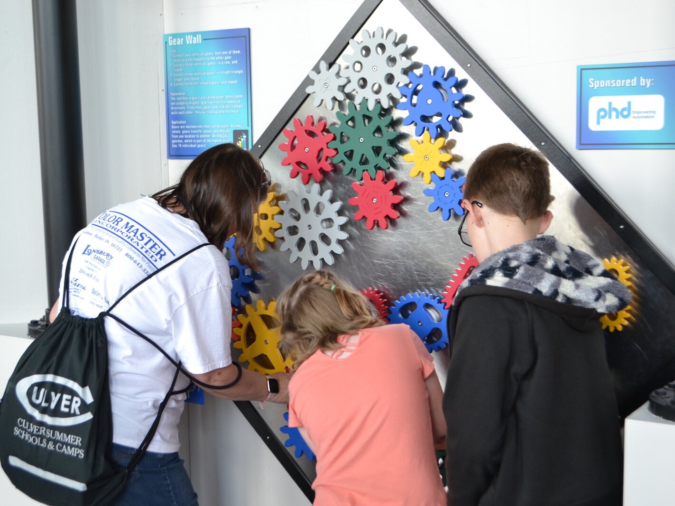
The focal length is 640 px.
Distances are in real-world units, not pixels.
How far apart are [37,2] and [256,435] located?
1.42m

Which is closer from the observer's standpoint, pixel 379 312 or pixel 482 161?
pixel 482 161

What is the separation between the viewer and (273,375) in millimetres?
1609

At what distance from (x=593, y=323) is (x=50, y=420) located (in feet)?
3.34

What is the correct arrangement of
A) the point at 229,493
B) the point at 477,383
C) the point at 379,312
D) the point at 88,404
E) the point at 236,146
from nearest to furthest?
1. the point at 477,383
2. the point at 88,404
3. the point at 236,146
4. the point at 379,312
5. the point at 229,493

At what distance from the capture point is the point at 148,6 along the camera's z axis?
2.02 meters

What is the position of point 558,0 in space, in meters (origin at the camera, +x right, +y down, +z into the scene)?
(0.52, -0.59, 1.51)

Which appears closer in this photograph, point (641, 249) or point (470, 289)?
point (470, 289)

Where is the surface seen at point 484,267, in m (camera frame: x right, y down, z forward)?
(0.25, 0.03, 1.10)

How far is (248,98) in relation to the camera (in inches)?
75.8

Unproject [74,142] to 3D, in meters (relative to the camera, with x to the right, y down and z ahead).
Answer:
(-0.75, -0.31, 1.82)

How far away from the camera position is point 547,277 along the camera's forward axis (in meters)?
1.05

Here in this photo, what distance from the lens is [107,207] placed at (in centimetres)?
206

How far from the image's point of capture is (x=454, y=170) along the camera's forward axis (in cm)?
159

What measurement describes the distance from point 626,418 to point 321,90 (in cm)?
112

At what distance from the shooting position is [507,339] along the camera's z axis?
1009 millimetres

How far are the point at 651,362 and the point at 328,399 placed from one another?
746 millimetres

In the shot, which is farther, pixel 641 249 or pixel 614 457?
pixel 641 249

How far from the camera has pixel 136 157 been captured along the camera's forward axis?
6.77 feet

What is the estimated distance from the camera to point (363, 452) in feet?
4.03

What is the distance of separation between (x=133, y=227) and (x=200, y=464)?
1.17 meters

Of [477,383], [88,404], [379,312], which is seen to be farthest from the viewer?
[379,312]

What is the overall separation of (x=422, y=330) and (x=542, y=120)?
1.95 ft
